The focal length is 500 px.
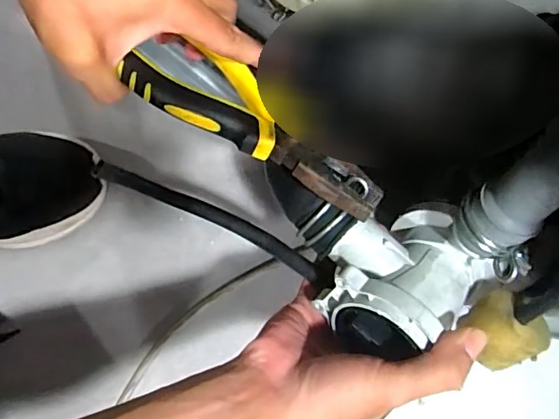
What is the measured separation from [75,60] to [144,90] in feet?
0.117

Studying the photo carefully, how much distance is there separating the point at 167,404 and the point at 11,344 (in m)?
0.275

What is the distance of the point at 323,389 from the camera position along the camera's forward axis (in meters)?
0.246

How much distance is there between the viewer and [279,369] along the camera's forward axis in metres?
0.259

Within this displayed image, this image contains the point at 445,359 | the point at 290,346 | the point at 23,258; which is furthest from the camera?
the point at 23,258

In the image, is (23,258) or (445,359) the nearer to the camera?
(445,359)

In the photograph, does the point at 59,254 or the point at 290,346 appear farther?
the point at 59,254

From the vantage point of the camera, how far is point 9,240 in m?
0.446

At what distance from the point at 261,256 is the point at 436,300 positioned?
213mm

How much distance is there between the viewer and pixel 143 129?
1.605 ft

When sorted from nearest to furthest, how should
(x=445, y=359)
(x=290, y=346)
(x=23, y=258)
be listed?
(x=445, y=359), (x=290, y=346), (x=23, y=258)

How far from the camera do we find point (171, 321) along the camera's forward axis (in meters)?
0.458

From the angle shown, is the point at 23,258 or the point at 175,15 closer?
the point at 175,15

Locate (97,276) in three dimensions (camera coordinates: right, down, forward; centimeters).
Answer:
(-16.8, 6.2, 46.5)

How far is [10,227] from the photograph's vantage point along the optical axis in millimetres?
426

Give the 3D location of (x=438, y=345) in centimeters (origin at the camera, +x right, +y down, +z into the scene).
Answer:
(7.7, 6.6, 24.5)

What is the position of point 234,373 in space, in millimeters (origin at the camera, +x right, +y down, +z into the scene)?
(-23, 85, 260)

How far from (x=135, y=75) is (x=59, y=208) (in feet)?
0.718

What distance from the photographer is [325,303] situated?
29.3cm

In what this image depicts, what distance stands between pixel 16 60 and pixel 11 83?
0.024 meters

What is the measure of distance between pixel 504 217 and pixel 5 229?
0.386 metres

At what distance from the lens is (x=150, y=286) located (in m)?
0.462

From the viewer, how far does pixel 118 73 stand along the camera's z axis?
264 mm
